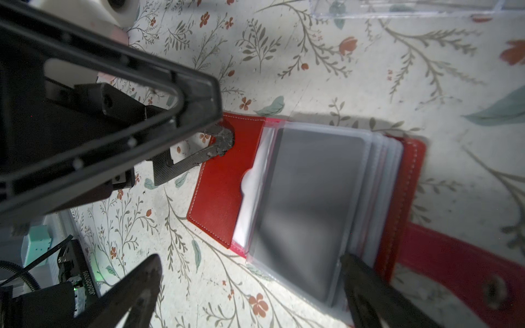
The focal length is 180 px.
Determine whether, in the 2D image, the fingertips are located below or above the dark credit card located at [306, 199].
below

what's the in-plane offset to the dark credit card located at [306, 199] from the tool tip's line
3.0 centimeters to the right, 2.0 centimeters up

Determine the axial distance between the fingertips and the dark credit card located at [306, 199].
2.6 centimeters

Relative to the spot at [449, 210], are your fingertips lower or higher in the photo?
lower

